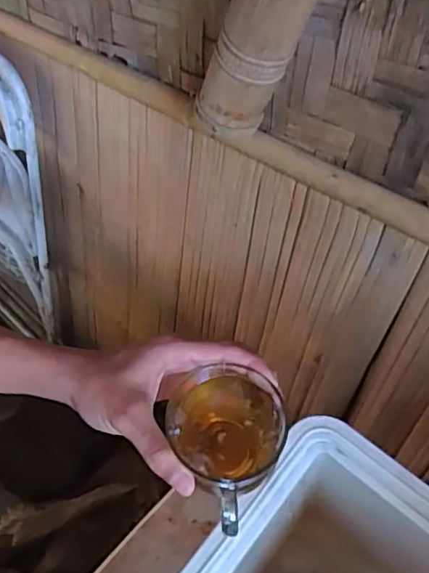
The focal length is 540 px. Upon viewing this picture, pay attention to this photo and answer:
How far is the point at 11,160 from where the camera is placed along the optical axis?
0.99 meters

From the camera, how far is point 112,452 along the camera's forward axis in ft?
3.89

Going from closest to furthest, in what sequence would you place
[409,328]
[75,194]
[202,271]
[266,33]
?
[266,33] → [409,328] → [202,271] → [75,194]

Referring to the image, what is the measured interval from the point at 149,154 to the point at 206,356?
0.51 meters

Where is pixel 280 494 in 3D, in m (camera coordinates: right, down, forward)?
(0.054, 0.173, 0.475)

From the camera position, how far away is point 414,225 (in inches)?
22.49

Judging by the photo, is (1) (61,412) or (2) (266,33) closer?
(2) (266,33)

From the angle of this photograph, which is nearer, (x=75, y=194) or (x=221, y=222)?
(x=221, y=222)

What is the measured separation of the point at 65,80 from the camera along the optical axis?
0.85 m

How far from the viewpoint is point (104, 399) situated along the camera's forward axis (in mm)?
379

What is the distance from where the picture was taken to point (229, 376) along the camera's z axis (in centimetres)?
39.3

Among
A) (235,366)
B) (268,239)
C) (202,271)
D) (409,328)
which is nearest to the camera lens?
(235,366)

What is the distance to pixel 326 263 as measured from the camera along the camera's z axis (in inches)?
26.98

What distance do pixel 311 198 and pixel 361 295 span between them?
0.14 m

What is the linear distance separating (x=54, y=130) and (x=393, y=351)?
0.70 meters

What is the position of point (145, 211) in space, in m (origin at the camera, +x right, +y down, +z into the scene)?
(-0.119, -0.130, 0.909)

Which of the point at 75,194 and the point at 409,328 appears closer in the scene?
the point at 409,328

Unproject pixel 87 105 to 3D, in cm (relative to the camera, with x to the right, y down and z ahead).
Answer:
(-21.1, -30.0, 85.5)

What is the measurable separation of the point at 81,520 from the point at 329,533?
67.5cm

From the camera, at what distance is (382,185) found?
0.59 meters

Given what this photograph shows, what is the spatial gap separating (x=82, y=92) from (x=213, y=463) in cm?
67.3

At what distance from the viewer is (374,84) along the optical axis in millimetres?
533

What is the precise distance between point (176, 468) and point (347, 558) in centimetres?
40.0
